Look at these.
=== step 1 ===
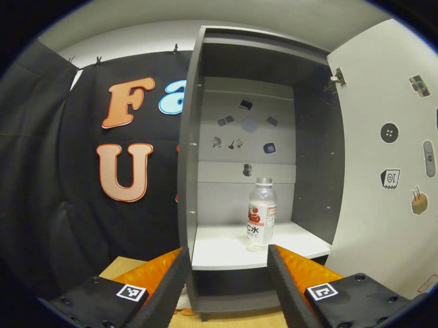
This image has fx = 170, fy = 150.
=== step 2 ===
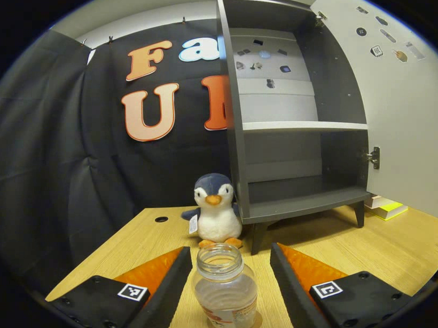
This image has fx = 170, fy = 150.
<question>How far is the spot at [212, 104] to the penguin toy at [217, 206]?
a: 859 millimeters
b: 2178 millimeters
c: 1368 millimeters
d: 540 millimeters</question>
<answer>d</answer>
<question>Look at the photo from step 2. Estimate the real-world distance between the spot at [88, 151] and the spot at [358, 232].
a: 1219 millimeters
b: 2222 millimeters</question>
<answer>a</answer>
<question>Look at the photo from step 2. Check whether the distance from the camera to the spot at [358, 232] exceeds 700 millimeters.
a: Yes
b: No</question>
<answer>b</answer>
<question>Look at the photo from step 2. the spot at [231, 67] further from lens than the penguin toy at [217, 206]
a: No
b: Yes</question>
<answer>a</answer>
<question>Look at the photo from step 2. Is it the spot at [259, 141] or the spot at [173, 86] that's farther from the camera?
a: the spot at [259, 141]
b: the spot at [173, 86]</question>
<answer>b</answer>
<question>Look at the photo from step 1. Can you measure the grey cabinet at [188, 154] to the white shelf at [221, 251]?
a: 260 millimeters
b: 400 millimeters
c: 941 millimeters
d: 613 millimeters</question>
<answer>a</answer>
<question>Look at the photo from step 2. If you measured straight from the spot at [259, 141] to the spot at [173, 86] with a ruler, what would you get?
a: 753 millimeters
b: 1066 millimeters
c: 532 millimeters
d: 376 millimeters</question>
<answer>c</answer>
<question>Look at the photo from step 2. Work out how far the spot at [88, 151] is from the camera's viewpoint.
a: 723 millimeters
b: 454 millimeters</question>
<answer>a</answer>
